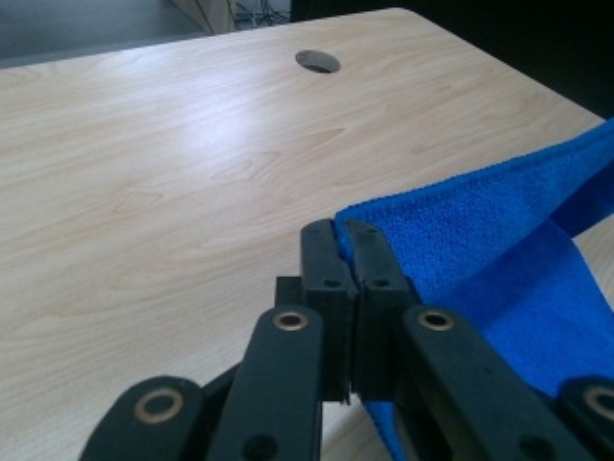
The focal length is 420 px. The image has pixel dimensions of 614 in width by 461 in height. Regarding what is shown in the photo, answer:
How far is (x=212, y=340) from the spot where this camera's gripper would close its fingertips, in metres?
0.123

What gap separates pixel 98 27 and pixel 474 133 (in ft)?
5.255

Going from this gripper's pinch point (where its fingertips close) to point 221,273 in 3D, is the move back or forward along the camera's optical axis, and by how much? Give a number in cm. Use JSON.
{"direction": "forward", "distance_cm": 12.7}

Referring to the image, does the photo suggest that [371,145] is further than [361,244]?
Yes

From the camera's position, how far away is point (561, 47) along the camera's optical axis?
76.4 cm

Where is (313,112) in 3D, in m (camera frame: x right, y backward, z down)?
(0.006, -0.373, -0.106)

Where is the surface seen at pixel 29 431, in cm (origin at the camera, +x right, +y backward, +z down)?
(-11.6, -17.0, 8.4)

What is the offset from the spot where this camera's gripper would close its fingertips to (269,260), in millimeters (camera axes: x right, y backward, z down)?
(-29, -140, 11)

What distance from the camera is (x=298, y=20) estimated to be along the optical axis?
1.540 m

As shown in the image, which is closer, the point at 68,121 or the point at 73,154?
the point at 73,154

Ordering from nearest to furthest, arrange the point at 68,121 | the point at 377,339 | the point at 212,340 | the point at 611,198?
the point at 377,339
the point at 212,340
the point at 611,198
the point at 68,121

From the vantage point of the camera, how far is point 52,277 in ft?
0.712

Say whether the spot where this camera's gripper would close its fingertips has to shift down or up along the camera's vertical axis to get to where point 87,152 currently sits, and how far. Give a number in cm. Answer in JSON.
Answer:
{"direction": "up", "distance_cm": 6.1}

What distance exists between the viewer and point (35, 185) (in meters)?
0.256

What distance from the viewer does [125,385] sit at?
0.189 metres

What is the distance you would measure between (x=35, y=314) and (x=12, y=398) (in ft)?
0.137

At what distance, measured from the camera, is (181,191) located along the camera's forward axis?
0.278 meters

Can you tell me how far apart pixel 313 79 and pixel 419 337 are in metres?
0.384

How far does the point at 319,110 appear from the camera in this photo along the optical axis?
1.241ft

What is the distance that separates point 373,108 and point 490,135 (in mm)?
119

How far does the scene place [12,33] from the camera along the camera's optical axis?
54.65 inches

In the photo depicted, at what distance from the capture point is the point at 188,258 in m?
0.243

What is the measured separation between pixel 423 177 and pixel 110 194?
0.235m

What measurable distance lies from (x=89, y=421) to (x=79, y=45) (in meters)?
1.603

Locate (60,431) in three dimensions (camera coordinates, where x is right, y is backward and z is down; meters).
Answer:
(-0.104, -0.172, 0.085)

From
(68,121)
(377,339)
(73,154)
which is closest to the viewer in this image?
(377,339)
